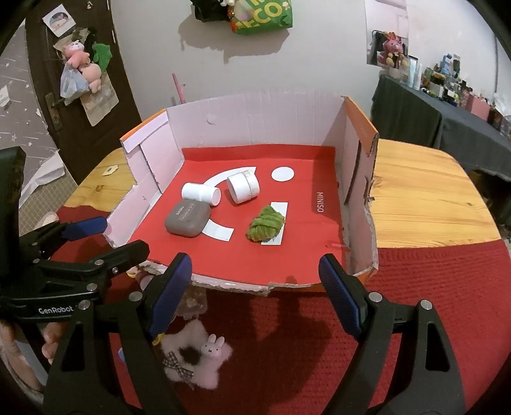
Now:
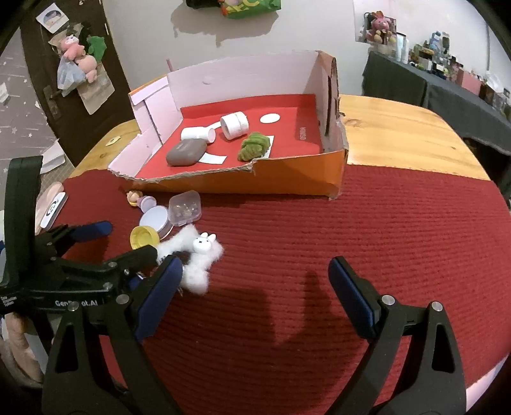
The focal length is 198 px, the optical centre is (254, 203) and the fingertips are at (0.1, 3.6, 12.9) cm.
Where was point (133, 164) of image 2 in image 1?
[129, 223]
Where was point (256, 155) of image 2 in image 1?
[268, 238]
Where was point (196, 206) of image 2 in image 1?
[202, 300]
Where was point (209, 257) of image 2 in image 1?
[218, 361]
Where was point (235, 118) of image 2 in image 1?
[243, 180]
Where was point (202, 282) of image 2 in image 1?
[212, 382]
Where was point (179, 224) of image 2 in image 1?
[183, 317]
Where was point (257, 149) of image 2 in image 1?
[270, 234]
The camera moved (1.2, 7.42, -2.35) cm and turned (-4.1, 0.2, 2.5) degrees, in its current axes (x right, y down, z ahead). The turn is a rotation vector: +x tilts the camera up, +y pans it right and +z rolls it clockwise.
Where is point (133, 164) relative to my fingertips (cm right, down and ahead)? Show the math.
Same point in image 1: (129, 223)
Lens distortion: too large to triangulate
Depth by eye ~ 25.2 cm
Right of the camera ~ -18.0 cm
Down from the camera ~ -5.8 cm
Offset = (right, down, depth) - fingertips = (-18.0, -5.8, 25.2) - (0.1, 3.6, 12.9) = (-18.1, -9.4, 12.3) cm
Between the fingers? no
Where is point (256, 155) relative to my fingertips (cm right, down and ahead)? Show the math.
Same point in image 1: (268, 238)
Lens distortion: small
With the camera's turn undone = (268, 238) rotated by (4.1, -0.2, -2.5) degrees = (268, 223)
Shift in y = 223 - 155 = 68 px
Pixels from centre = 223 - 203 = 20 px
Depth = (focal length * move down - pixels from centre * move ahead) / shift = (198 * 7.42 - 20 * (-2.35)) / 68 = (1469.16 - (-47)) / 68 = 1516.16 / 68 = 22.3 cm
Right of the camera ~ 0.3 cm
Down from the camera ~ -5.6 cm
Offset = (right, down, depth) - fingertips = (0.3, -5.6, 22.3) - (0.1, 3.6, 12.9) = (0.2, -9.2, 9.4) cm
Between the fingers? no
